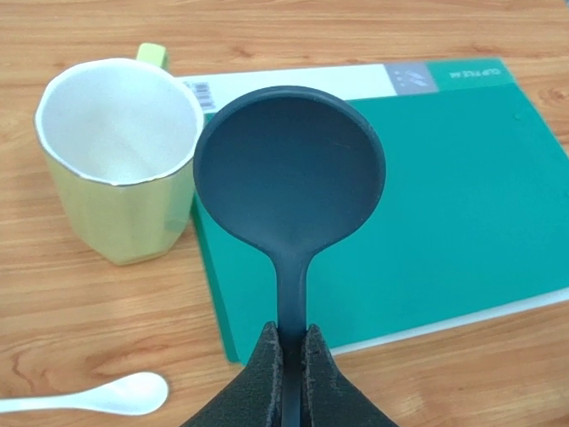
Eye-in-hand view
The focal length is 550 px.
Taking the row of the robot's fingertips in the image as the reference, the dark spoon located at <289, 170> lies above it.
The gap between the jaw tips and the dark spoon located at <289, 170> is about 4.8 centimetres.
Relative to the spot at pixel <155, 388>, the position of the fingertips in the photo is higher.
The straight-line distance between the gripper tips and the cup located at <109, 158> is 25.1 centimetres.
